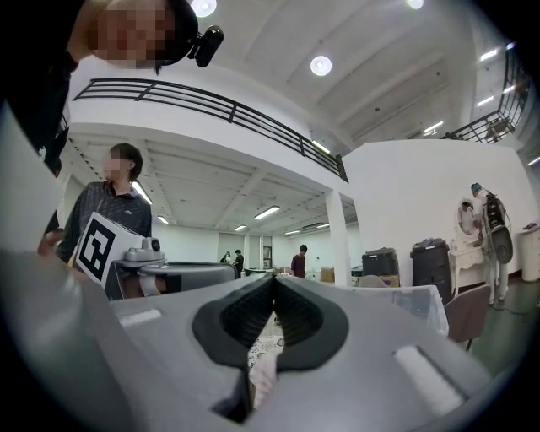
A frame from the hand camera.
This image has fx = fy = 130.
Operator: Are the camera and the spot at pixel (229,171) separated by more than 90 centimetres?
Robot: yes
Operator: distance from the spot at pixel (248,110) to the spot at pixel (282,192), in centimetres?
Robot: 189.9 centimetres
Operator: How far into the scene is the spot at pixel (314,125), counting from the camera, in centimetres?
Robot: 368.3 centimetres
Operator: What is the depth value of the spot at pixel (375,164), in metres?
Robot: 2.425 metres
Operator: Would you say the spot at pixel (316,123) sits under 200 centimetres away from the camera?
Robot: no
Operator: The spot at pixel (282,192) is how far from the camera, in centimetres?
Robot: 301.3 centimetres
